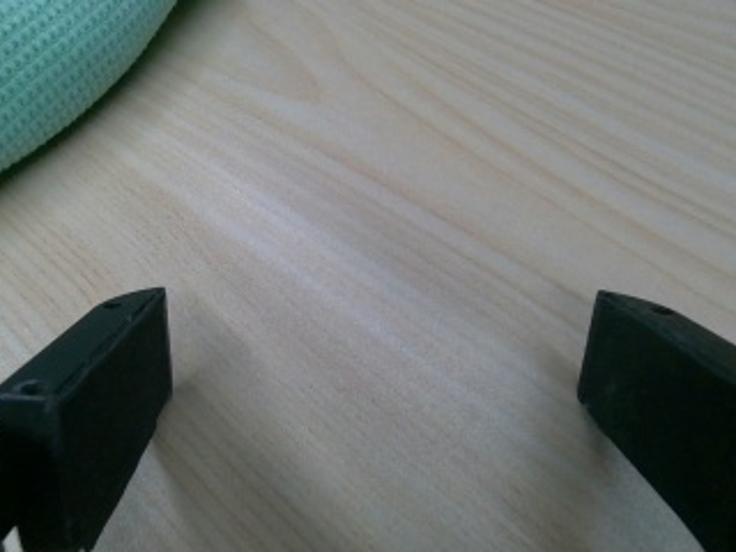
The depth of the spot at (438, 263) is 12 cm.
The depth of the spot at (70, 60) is 12 cm.
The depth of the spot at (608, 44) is 16 cm.
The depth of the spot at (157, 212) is 12 cm.
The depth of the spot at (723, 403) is 6 cm.
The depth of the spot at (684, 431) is 7 cm.
